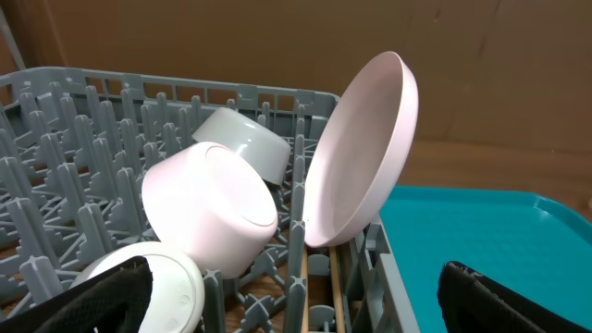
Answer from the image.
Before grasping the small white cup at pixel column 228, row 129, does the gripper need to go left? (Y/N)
Y.
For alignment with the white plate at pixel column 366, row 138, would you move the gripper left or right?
Right.
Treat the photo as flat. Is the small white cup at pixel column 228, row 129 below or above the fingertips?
Above.
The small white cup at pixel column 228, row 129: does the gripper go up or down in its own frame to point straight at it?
Down.
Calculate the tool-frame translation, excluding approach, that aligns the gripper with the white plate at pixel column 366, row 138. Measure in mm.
Right 71 millimeters / down 35 millimeters.
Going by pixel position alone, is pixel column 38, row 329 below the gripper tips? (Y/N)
Y.
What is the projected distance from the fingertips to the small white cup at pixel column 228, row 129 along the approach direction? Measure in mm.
221 millimeters.
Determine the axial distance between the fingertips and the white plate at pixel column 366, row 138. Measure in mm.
215 millimeters.
